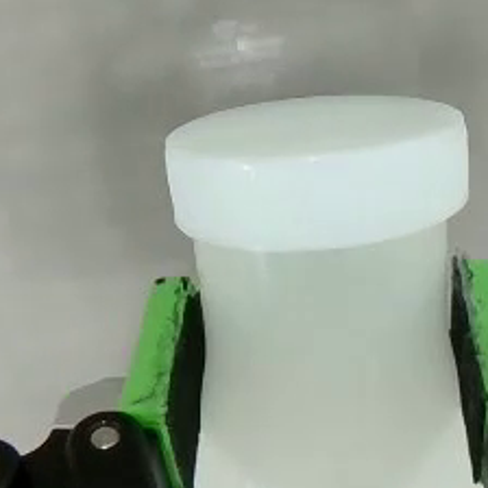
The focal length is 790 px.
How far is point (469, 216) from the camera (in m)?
0.177
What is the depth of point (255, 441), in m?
0.131
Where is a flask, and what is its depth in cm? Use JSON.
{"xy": [314, 168], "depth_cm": 11.9}
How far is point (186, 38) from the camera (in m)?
0.157
